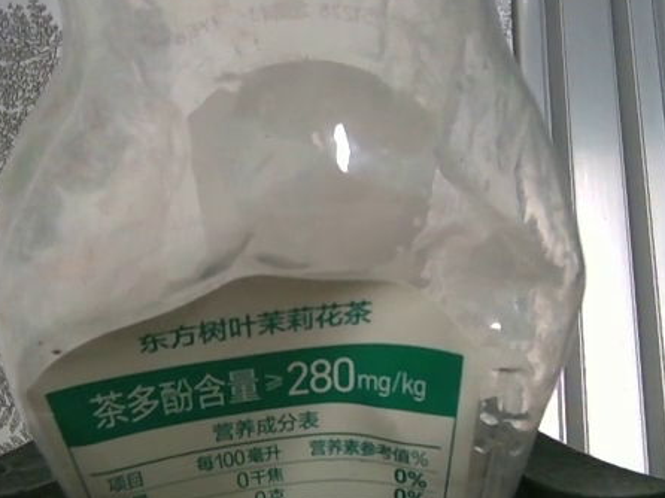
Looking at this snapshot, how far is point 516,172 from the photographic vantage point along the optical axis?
0.237 meters

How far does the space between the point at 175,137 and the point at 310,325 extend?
0.632 feet

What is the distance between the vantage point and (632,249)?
232 millimetres

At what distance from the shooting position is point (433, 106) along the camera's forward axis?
24.3cm

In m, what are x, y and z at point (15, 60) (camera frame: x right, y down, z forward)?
(-0.132, -0.079, 0.239)

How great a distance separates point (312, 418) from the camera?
0.205ft

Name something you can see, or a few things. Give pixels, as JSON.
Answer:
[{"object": "clear bottle", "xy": [287, 304]}]

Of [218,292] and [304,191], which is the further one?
[304,191]

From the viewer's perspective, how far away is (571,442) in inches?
8.15

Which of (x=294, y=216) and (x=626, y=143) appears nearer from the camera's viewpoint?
(x=294, y=216)

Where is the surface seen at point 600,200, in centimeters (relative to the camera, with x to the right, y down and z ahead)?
(10.5, -1.9, 23.8)

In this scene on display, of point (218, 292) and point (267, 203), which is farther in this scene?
point (267, 203)

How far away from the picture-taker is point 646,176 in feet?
0.795

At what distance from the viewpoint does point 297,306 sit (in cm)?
6.1

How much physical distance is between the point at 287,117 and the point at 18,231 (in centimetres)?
11.3

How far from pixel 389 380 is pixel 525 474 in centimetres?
2.5

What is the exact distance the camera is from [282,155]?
233mm

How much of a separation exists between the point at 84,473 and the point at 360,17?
0.753 feet
